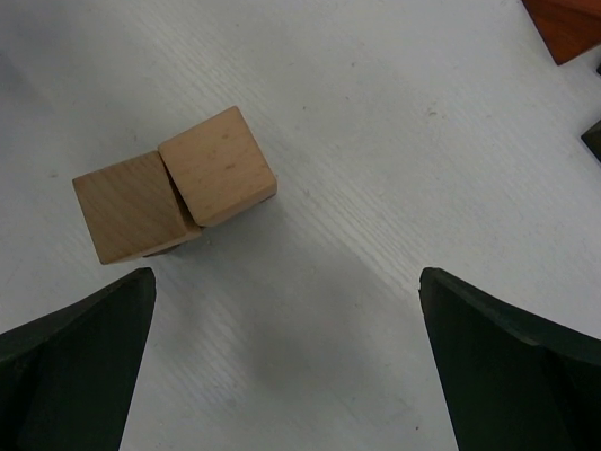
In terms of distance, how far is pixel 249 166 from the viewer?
142 millimetres

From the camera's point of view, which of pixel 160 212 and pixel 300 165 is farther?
pixel 300 165

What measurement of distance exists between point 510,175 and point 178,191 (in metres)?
0.151

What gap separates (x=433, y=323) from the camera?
138 millimetres

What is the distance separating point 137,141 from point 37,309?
3.34 inches

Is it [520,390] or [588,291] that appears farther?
[588,291]

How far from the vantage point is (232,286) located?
0.198 metres

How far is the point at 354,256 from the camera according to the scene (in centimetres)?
20.1

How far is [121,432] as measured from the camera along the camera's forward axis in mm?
121

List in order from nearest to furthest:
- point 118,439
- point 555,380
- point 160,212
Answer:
point 555,380
point 118,439
point 160,212

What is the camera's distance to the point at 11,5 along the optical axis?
19.3cm

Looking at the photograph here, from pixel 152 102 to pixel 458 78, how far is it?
0.141 meters

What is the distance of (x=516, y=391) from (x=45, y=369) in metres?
0.091

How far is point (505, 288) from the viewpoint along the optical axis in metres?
0.205

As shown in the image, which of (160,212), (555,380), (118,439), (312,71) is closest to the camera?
(555,380)

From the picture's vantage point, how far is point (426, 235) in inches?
8.02

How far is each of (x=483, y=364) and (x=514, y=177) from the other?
131mm

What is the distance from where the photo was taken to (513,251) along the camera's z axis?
20.6 cm

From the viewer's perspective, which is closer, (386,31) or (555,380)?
(555,380)

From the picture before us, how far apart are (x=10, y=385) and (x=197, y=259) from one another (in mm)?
125

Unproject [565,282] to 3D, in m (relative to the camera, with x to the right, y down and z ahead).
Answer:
(0.123, 0.026, 0.207)

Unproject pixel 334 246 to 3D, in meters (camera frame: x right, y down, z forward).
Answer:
(0.015, 0.009, 0.201)

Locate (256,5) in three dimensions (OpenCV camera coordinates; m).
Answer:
(-0.020, -0.100, 0.197)
